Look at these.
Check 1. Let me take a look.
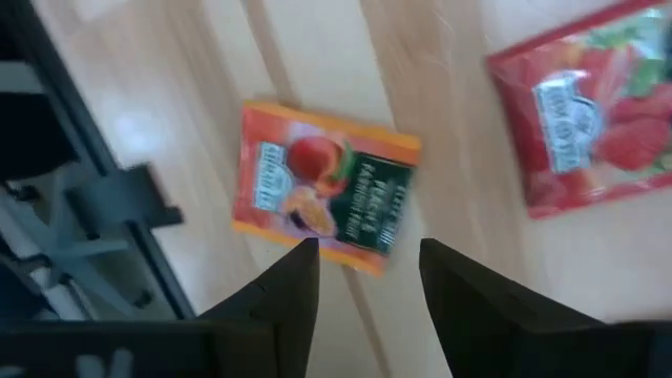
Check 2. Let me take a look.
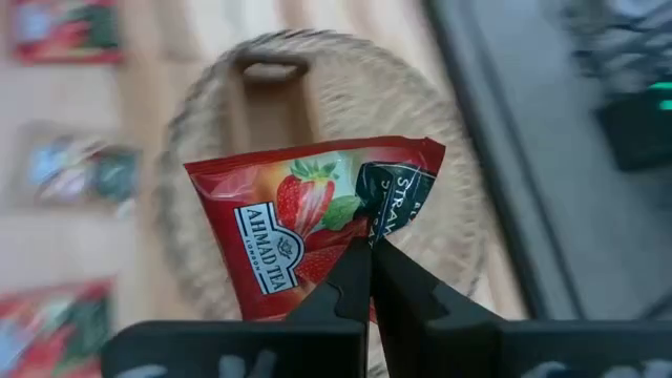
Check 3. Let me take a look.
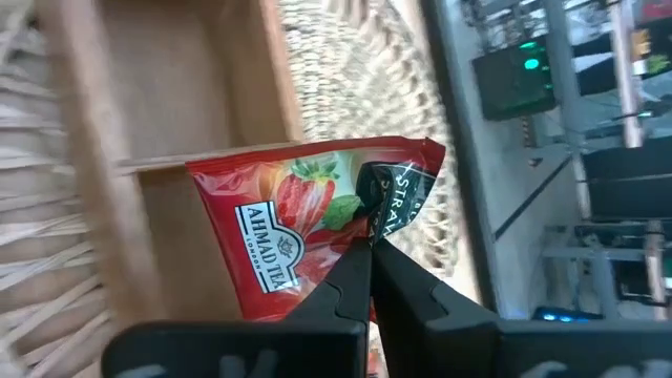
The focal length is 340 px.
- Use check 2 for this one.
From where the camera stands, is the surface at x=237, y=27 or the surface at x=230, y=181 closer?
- the surface at x=230, y=181
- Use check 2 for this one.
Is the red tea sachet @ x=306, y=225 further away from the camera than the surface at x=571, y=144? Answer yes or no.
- no
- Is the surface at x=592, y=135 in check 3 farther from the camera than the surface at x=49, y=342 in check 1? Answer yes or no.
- yes
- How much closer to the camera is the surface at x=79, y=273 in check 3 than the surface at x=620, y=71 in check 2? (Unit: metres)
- 2.132 m
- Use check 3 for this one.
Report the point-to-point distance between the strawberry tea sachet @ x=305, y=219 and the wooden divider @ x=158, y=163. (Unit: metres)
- approximately 0.051 m
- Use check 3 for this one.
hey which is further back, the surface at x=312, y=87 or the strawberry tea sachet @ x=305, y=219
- the surface at x=312, y=87
